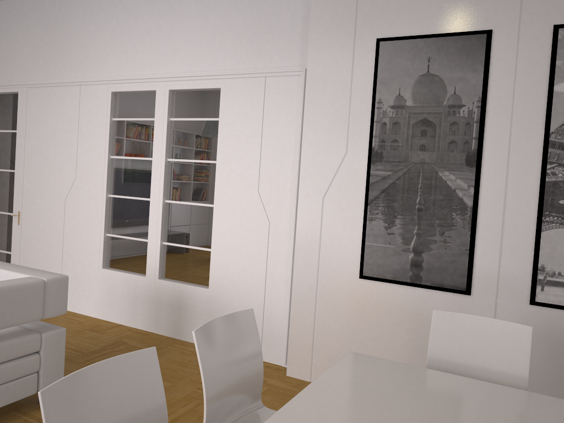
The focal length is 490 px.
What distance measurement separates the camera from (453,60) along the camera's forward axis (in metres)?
3.34

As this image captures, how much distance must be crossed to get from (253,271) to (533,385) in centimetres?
227

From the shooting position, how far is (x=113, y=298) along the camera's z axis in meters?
5.04

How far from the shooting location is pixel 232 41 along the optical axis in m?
4.36

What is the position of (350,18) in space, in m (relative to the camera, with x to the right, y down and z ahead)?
(0.51, -1.38, 3.69)

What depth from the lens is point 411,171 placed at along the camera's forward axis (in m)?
3.47

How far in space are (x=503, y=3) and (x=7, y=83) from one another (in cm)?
533

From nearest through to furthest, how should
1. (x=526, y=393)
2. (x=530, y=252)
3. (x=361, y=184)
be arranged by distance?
(x=526, y=393), (x=530, y=252), (x=361, y=184)

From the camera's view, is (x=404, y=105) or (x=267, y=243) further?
(x=267, y=243)

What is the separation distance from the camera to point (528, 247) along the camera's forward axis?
10.3 ft

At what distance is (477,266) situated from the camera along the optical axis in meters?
3.29

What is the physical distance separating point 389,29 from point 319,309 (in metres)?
2.17

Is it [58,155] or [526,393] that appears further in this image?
[58,155]

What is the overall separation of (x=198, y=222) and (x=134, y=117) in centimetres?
131

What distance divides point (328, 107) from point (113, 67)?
2.52 m

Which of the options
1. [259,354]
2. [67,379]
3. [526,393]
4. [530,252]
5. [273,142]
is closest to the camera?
[67,379]

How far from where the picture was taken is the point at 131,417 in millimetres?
1646

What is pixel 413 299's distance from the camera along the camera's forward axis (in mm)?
3483

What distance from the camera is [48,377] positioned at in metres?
3.15

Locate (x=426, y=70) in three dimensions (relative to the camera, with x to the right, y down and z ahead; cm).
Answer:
(101, -91, 342)

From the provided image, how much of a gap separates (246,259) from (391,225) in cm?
139

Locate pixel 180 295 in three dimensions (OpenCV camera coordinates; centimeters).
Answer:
(-97, 90, 464)

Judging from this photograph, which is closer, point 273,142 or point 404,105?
point 404,105
